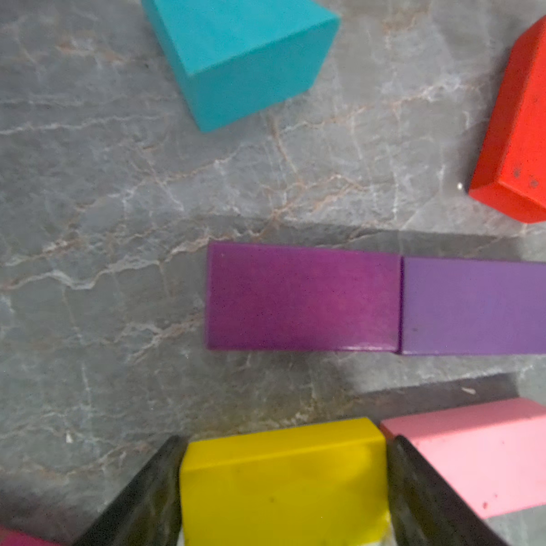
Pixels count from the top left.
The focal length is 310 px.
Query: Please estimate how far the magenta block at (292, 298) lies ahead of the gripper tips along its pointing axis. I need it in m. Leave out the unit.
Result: 0.014
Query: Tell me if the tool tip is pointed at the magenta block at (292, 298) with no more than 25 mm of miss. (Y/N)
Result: N
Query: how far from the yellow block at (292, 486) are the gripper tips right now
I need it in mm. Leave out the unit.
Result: 11
